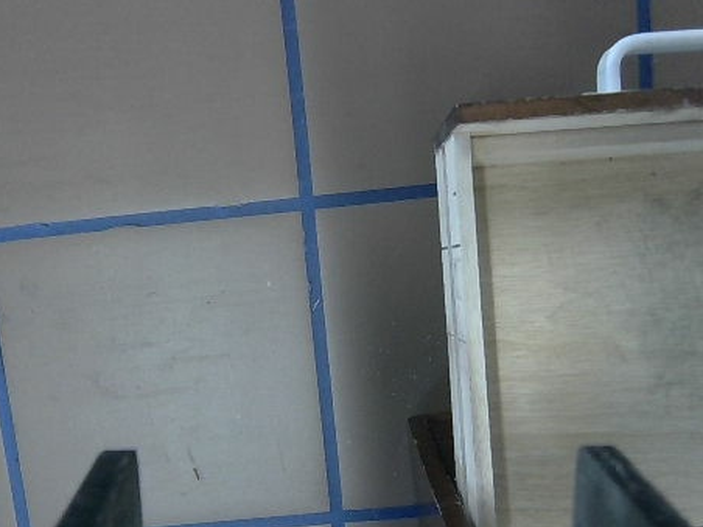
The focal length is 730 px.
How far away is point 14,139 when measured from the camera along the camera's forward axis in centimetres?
50.7

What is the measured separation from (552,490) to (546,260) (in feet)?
0.422

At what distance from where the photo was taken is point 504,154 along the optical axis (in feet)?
1.317

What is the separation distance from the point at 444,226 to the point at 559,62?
0.182 meters

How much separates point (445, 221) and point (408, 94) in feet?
0.476

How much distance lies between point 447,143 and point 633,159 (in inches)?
4.48

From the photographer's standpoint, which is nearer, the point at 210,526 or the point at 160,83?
the point at 160,83

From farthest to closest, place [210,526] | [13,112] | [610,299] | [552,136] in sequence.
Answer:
[210,526]
[13,112]
[610,299]
[552,136]

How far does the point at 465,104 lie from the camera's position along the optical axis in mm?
350

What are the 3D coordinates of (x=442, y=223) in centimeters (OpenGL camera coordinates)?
(5.0, 2.2, -41.0)

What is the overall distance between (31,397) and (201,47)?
28.5 centimetres

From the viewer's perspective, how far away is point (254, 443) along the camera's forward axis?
0.537 metres

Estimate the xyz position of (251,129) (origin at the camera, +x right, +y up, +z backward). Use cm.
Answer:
(-7.1, 9.4, -51.2)

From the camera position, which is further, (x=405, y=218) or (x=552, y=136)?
(x=405, y=218)

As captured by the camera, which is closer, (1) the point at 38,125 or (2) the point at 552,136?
(2) the point at 552,136

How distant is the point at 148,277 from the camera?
0.521 metres

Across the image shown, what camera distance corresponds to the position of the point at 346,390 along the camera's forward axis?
535mm

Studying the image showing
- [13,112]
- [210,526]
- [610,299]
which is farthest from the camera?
[210,526]

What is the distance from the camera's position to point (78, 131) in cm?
50.8

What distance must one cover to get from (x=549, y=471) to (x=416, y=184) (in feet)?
0.704

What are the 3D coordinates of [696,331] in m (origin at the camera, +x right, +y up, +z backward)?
(0.190, -0.038, -0.414)

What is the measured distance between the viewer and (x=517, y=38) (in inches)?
20.15

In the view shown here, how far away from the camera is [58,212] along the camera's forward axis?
51.4 cm
